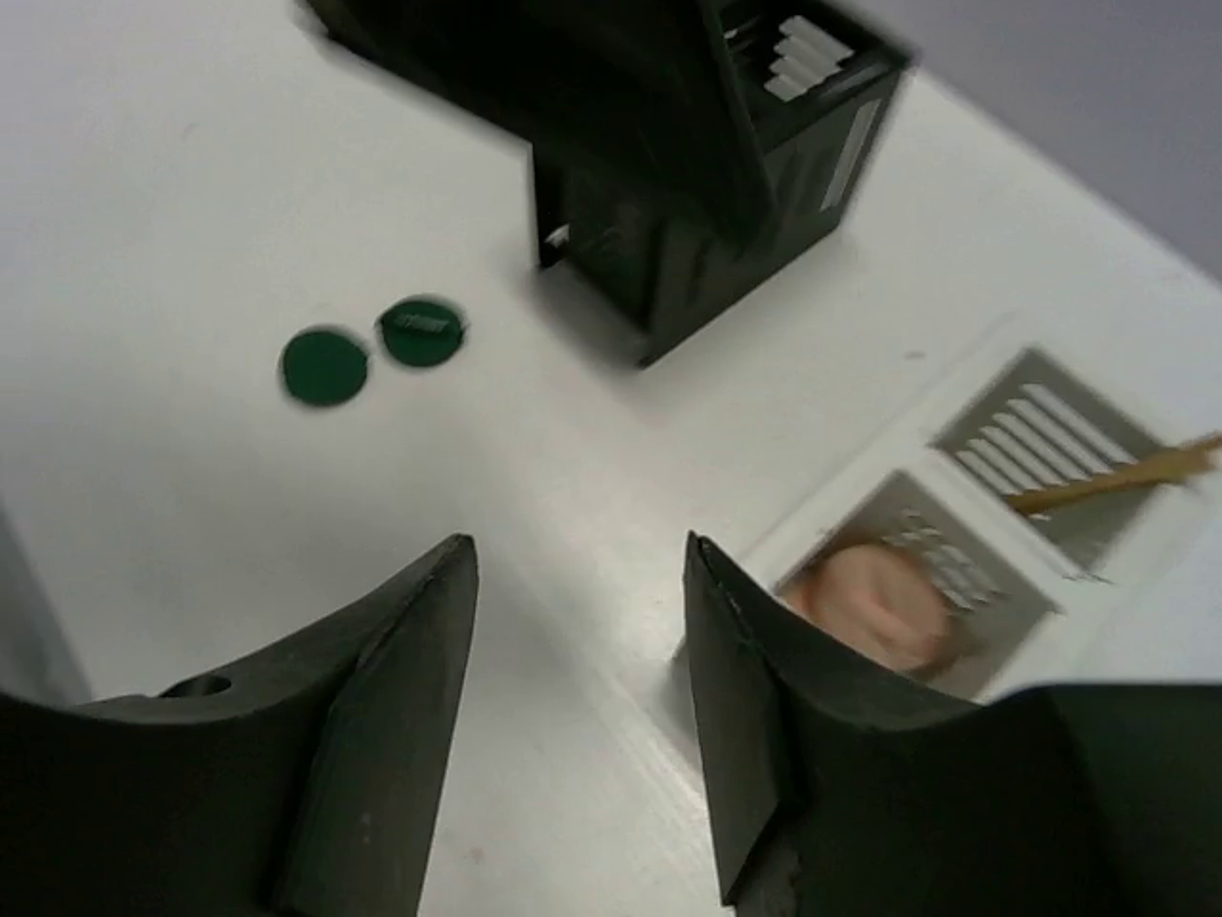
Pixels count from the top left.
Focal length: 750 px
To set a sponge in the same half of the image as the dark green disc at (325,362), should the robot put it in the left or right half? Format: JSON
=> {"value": "left"}
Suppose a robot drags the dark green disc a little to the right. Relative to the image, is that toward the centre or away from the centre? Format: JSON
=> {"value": "toward the centre"}
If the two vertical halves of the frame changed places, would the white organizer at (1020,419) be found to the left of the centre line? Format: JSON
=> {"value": "yes"}
